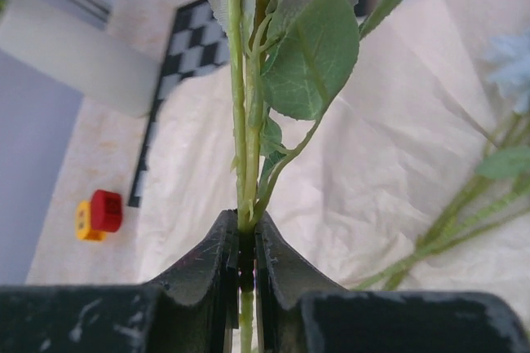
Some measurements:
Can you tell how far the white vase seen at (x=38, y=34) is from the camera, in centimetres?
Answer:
That's 41.3 centimetres.
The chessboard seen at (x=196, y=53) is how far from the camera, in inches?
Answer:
Somewhere near 19.1 inches.
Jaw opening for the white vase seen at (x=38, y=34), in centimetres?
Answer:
8.3 centimetres
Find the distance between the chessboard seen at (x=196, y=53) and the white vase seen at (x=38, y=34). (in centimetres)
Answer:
Straight line: 19.0 centimetres.
